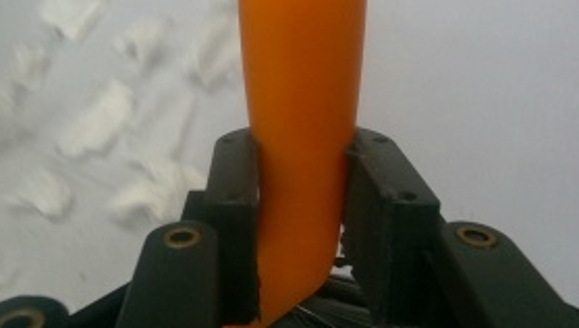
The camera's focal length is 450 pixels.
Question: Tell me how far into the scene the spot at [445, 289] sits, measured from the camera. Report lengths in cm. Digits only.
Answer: 7.0

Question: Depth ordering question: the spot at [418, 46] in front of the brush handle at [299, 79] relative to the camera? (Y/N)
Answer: N

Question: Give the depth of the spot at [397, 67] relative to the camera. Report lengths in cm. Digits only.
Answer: 24.0

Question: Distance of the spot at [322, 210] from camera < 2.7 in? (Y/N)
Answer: N

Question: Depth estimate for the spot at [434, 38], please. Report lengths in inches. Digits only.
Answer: 9.5

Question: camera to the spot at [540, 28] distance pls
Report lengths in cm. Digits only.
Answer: 22.9

